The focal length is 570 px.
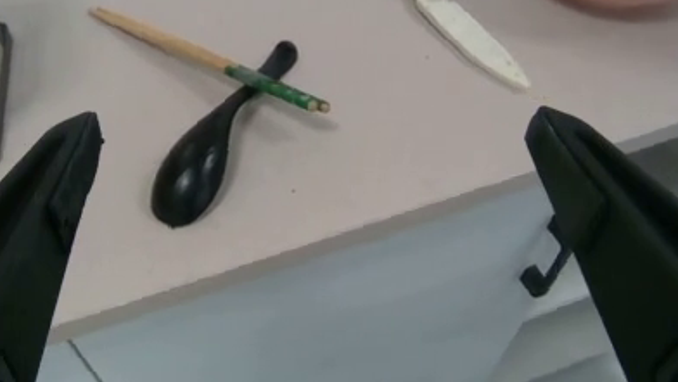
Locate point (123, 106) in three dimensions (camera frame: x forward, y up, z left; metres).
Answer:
(0.365, 0.056, 0.145)

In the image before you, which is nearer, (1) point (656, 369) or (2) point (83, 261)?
(1) point (656, 369)

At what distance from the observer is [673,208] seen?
0.326ft

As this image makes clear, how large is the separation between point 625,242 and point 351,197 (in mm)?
222

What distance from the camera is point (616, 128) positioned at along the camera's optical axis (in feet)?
1.19

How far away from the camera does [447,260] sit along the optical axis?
0.41 m

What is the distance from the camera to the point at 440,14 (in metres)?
0.43

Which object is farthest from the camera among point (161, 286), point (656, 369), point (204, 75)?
point (204, 75)

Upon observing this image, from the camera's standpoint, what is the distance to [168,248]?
293 mm

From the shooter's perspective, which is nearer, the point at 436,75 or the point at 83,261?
the point at 83,261

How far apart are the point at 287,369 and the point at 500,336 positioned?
27.1cm

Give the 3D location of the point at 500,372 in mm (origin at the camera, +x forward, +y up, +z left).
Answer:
(911, -277, -242)

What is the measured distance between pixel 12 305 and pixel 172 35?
34.6cm

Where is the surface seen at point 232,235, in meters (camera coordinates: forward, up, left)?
(0.299, -0.024, 0.058)

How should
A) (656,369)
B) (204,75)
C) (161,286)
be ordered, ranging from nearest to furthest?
(656,369) → (161,286) → (204,75)

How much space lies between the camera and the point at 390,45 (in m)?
0.41

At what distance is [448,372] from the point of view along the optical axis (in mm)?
639

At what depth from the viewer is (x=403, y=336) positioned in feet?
1.62

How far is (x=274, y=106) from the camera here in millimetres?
366

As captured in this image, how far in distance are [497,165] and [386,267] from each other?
0.315 ft

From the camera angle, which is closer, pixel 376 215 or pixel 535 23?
pixel 376 215

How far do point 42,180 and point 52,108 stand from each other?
30.2 centimetres

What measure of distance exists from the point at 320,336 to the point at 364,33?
0.23 metres
